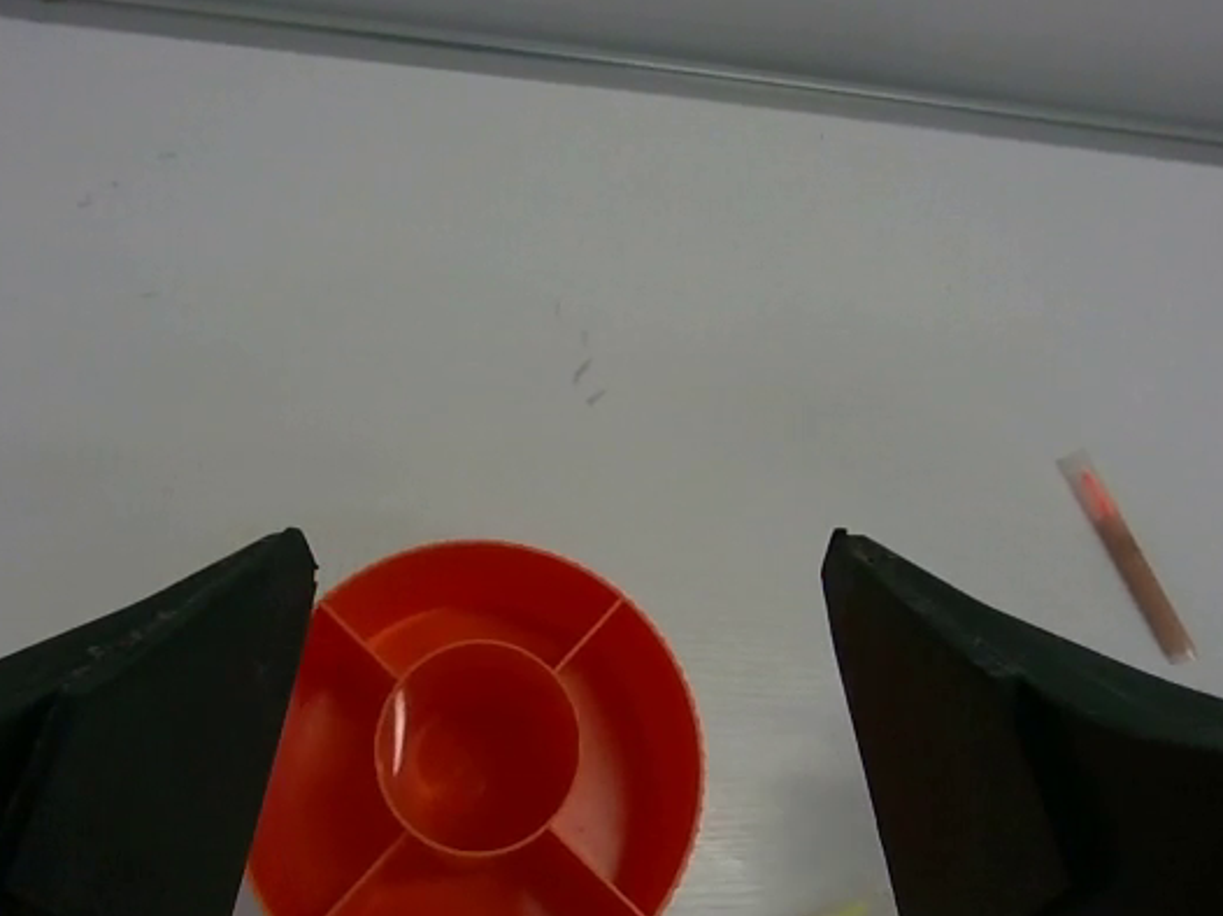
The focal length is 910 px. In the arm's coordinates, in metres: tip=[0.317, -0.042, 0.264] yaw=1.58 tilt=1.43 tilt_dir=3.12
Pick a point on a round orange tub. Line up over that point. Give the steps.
Round orange tub: pixel (482, 812)
Spot straight below the gripper: (484, 807)
Offset right in the picture ≈ -0.001 m
Offset up in the picture ≈ -0.001 m
Picture right, in the arm's axes = (cos(yaw), sin(yaw)) = (cos(1.58), sin(1.58)) = (-0.009, 1.000)
Picture up, in the arm's axes = (-sin(yaw), cos(yaw)) = (-1.000, -0.009)
Move = offset right × picture right + offset up × picture up = -0.001 × (-0.009, 1.000) + (-0.001) × (-1.000, -0.009) = (0.001, -0.001) m
Goal = tip + move = (0.317, -0.042) + (0.001, -0.001) = (0.318, -0.043) m
Length of the move = √(0.001² + (-0.001)²) = 0.001 m
Already lined up (within 0.02 m)? 0.001 < 0.02, so yes
